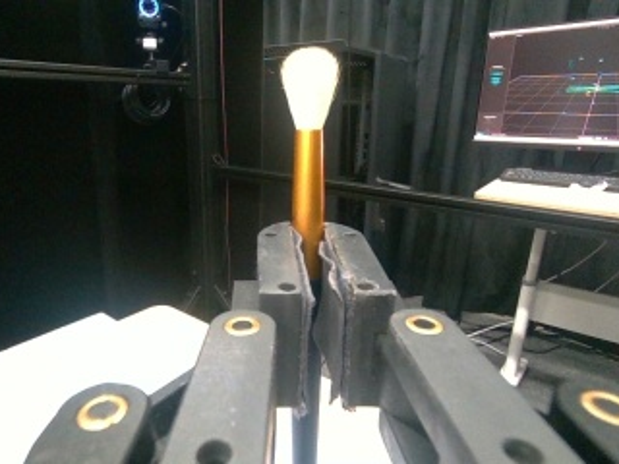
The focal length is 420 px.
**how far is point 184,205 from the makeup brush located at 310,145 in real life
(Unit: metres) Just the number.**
1.50

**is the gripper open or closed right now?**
it's closed around the handle of a brush.

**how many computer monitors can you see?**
just one

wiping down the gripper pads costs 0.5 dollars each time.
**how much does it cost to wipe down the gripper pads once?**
0.5 dollars

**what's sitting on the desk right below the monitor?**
keyboard

